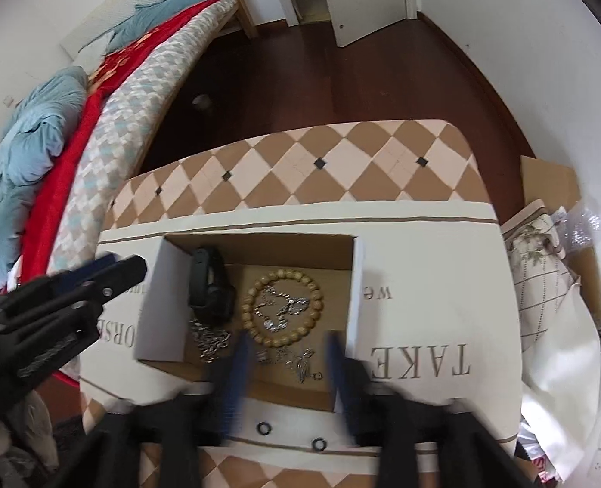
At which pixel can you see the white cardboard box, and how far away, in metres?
(440,288), 0.219 metres

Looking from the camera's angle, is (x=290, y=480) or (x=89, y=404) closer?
(x=290, y=480)

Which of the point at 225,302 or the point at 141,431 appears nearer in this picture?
the point at 141,431

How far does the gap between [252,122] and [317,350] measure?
1.049m

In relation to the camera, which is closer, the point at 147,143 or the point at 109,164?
the point at 109,164

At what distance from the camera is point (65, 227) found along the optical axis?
1.239 ft

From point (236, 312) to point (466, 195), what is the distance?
0.275m

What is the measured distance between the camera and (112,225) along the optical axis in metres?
0.359

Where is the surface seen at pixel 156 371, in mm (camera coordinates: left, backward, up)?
(165, -245, -142)

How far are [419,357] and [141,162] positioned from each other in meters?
0.680

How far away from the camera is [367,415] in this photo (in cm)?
6.1

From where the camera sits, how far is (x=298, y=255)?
230mm

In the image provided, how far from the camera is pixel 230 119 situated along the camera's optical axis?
3.570 feet

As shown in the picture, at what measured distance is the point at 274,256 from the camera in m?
0.240

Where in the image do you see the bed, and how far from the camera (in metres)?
(130, 118), 0.513 metres

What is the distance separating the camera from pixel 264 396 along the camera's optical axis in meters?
0.162

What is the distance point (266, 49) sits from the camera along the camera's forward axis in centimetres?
135.0

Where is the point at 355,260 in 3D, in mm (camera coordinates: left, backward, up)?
(-37, -175, -10)

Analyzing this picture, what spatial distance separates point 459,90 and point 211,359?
1.336 m

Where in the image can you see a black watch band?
(211, 290)

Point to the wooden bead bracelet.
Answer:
(281, 309)
